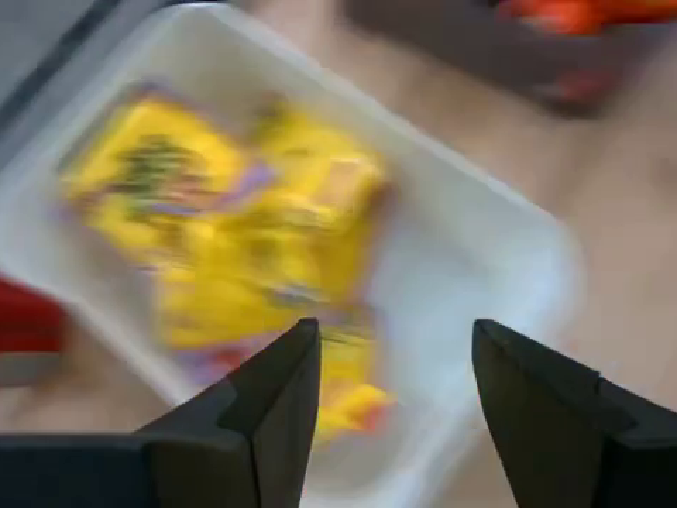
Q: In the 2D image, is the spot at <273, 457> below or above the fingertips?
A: Below
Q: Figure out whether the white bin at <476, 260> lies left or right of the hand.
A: Right
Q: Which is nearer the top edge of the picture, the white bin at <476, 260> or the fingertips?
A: The white bin at <476, 260>
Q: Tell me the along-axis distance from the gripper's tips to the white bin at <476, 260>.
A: 121 millimetres
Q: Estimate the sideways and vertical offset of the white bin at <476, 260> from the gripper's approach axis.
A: Right: 50 millimetres / down: 24 millimetres
